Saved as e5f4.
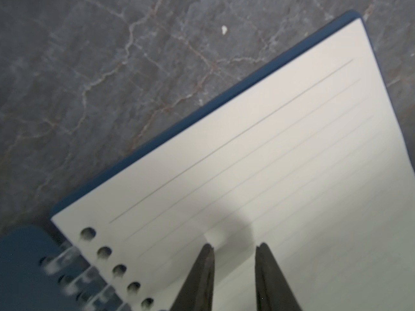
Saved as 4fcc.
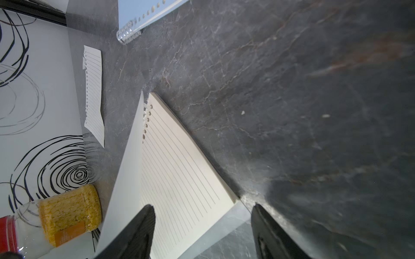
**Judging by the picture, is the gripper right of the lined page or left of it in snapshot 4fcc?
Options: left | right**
right

